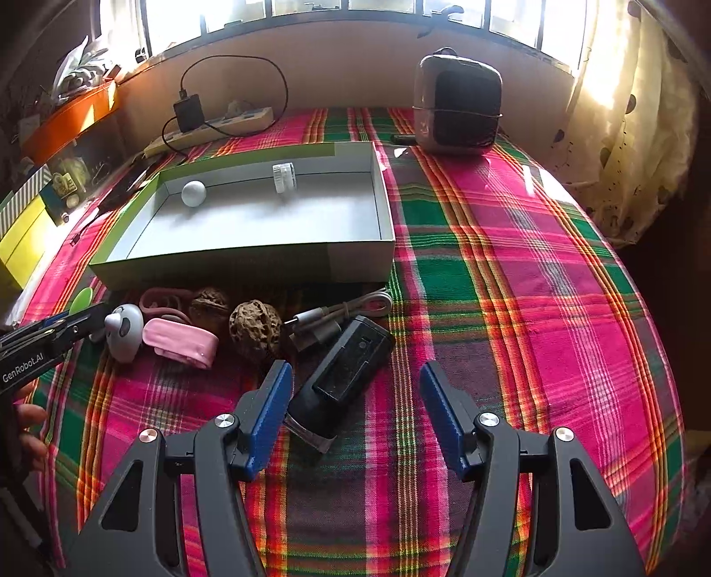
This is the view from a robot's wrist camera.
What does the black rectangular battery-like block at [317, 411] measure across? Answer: Best guess: 0.022 meters.
